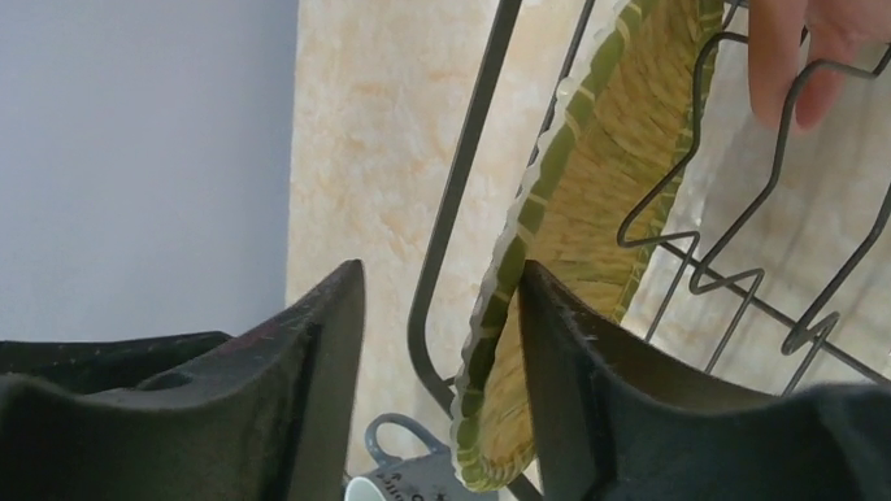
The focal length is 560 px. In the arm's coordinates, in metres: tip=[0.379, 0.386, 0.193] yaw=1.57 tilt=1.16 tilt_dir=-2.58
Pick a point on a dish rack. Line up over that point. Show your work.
Dish rack: pixel (811, 326)
Going straight down, the gripper lands at: (592, 256)
Gap right in the picture ≈ 0.032 m
Gap up in the picture ≈ -0.033 m
Picture right, in the arm's axes = (cos(yaw), sin(yaw)) = (cos(1.57), sin(1.57)) = (0.001, 1.000)
Picture up, in the arm's axes = (-sin(yaw), cos(yaw)) = (-1.000, 0.001)
Move = gap right · picture right + gap up · picture up = 0.032 · (0.001, 1.000) + (-0.033) · (-1.000, 0.001) = (0.033, 0.032) m
Goal = tip + move = (0.379, 0.386) + (0.033, 0.032) = (0.412, 0.418) m
Length of the move = √(0.033² + 0.032²) = 0.046 m
Already lined up (within 0.02 m)? 0.046 ≥ 0.02, so no
